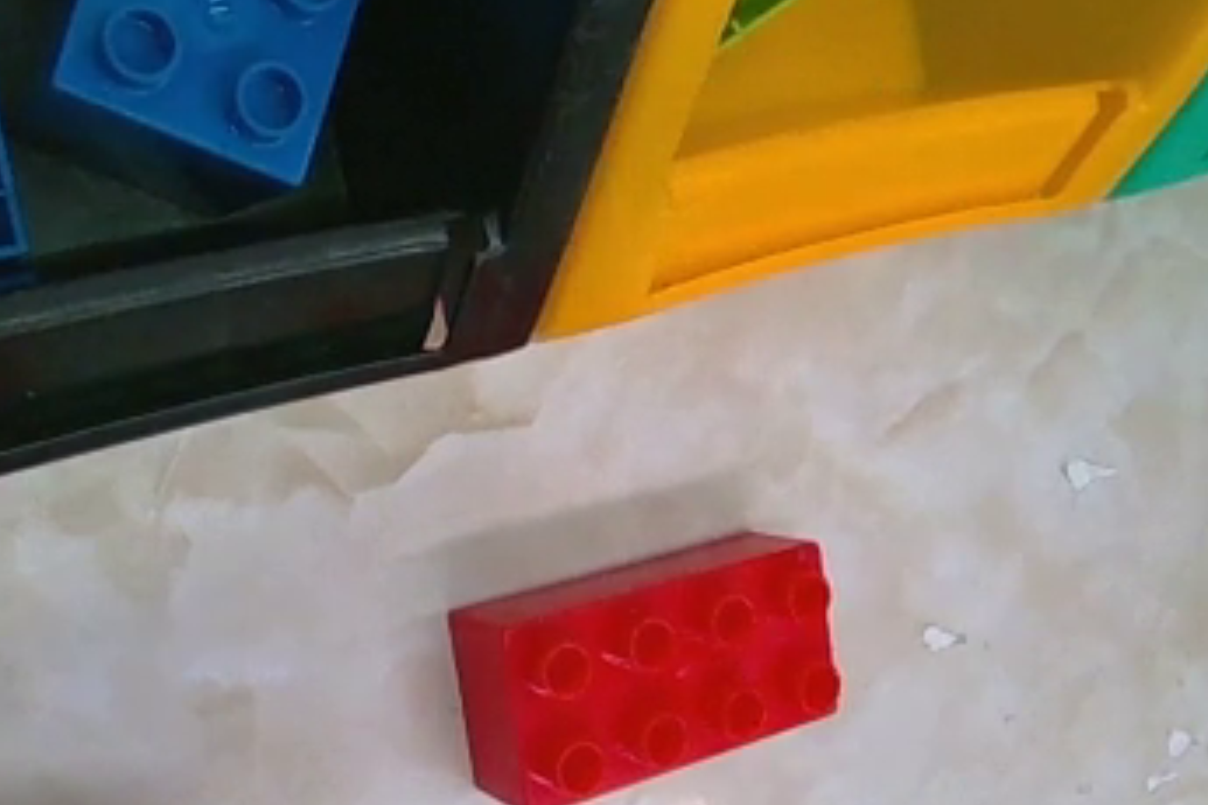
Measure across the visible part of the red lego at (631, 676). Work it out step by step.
Physical span ~ 6.6 cm
Edges: (465, 721), (827, 624)
Span in pixels = sqrt((827 - 465)**2 + (721 - 624)**2) = 375 px
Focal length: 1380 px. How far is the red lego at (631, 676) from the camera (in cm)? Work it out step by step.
Distance from the camera = focal length * physical span / span in pixels = 1380 * 6.6 / 375 = 24.3 cm
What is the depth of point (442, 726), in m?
0.230
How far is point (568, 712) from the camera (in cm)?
21.9
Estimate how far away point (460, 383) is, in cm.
22.7
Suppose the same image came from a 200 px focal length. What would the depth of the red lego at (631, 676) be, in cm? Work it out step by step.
Distance from the camera = focal length * physical span / span in pixels = 200 * 6.6 / 375 = 3.5 cm
